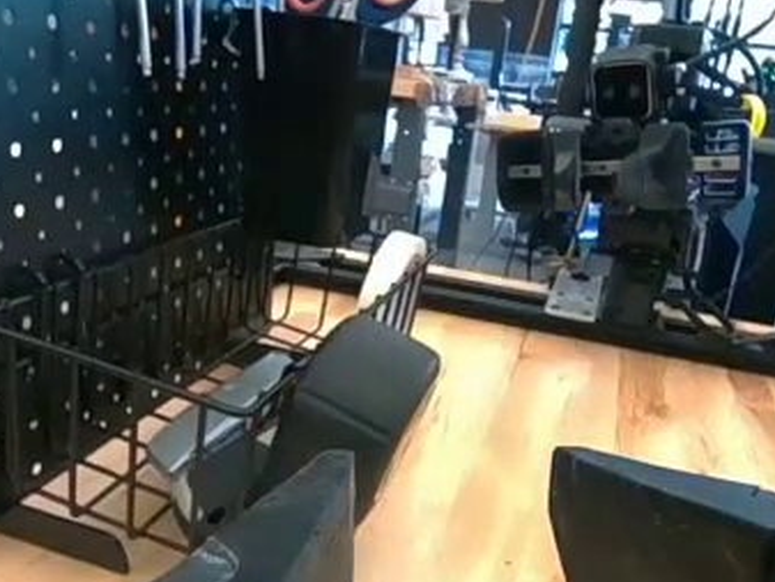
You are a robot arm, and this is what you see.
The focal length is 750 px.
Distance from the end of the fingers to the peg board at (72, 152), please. About 0.310 metres straight-line.
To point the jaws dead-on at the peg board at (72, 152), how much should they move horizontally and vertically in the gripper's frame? In the tool frame, pointing the fingers straight at the peg board at (72, 152) calls for a shift of 0.163 metres to the left and 0.027 metres up.
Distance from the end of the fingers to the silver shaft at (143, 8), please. About 0.348 metres straight-line.
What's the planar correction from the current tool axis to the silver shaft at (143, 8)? You'd move 0.137 metres to the left and 0.093 metres up.
